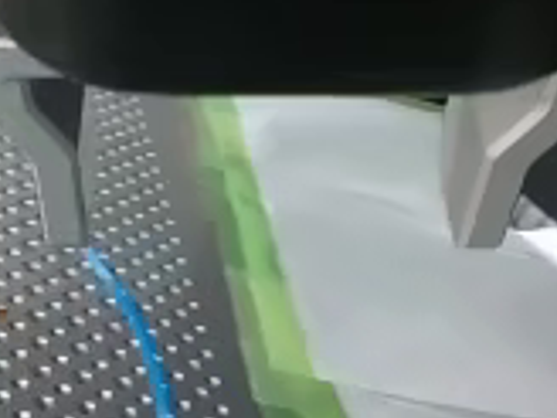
Q: Q: distance between the spot at pixel (531, 178) and the spot at pixel (405, 246) in mm? Answer in JSON.
A: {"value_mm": 214}
Q: From the camera's viewpoint, is the spot at pixel (541, 212) closer in than the spot at pixel (1, 151)? Answer in JSON.
A: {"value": false}
Q: For this image, determine the depth of the spot at pixel (79, 300). Report lengths in mm. Answer in JSON.
A: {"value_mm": 533}
Q: If you measured from the camera, would the spot at pixel (171, 236) or the spot at pixel (531, 178) be closer? Answer in JSON.
A: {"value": "spot at pixel (171, 236)"}
Q: Estimate depth: the spot at pixel (405, 246). Report lengths in mm. Answer in JSON.
A: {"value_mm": 750}
Q: how far is the spot at pixel (541, 212) from the spot at pixel (1, 151) in real life
Report lengths in mm. Answer in JSON.
A: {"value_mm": 493}
